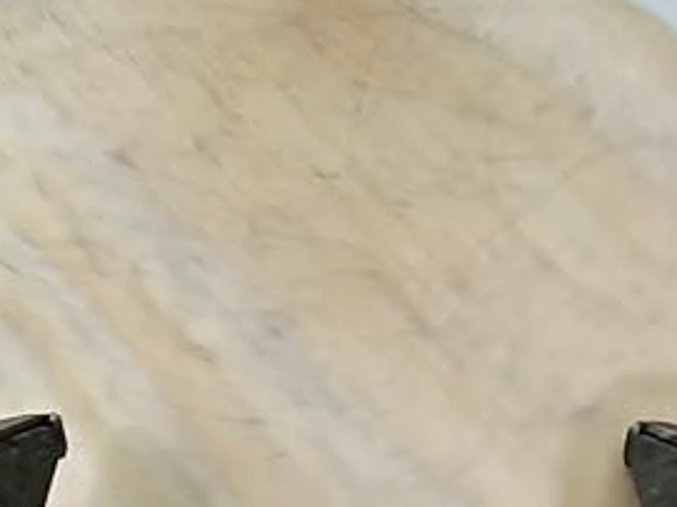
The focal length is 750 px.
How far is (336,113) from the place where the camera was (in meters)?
0.127

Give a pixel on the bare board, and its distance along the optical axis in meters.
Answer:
(388, 265), 0.112 meters

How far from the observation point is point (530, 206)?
0.114 metres

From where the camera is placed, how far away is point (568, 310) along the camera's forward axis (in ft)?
0.346

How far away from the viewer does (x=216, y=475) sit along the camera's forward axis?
0.100m

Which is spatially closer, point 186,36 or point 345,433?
point 345,433

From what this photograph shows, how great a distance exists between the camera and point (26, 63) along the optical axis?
142 millimetres

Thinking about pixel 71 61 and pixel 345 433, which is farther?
pixel 71 61

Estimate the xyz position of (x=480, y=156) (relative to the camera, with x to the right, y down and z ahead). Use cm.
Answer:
(2.2, -1.4, 11.9)

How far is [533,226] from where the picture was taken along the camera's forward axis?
0.112 m

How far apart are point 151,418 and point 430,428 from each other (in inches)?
1.57

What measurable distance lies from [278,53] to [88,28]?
0.035m

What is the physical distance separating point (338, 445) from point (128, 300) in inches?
1.59

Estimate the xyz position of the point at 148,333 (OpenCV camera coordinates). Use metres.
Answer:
(-0.028, 0.012, 0.113)

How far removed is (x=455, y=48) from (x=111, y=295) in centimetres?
6.7

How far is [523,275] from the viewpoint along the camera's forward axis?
0.109m

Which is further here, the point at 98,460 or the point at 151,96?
the point at 151,96

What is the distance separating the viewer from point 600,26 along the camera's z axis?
0.419 ft
